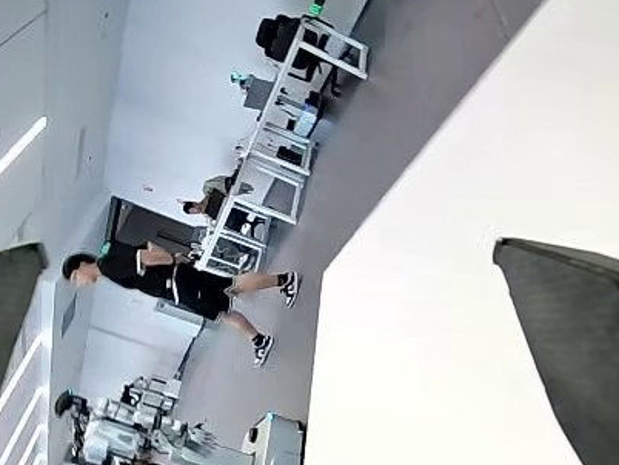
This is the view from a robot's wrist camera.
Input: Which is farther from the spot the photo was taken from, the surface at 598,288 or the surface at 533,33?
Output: The surface at 533,33 is further.
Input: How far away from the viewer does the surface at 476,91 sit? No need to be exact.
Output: Close to 20 inches.
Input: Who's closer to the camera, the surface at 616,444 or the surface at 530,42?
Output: That would be the surface at 616,444.
